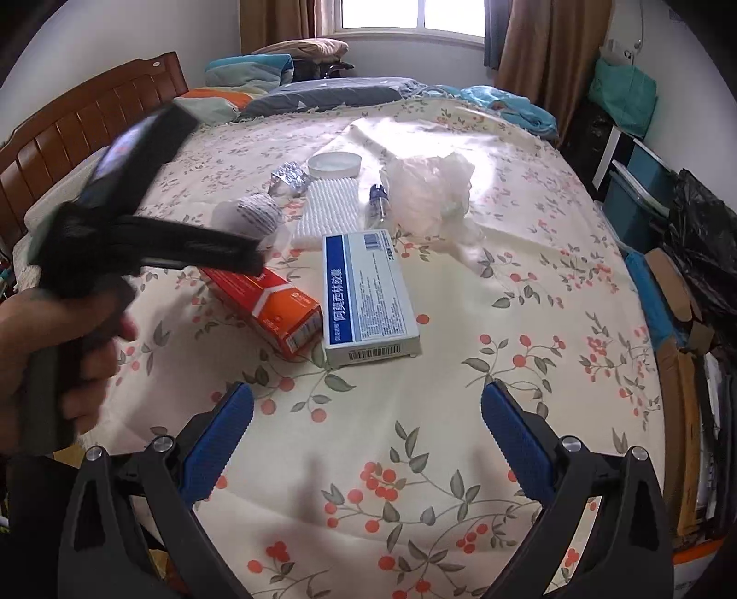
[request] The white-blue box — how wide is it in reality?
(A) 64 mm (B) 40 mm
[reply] (A)
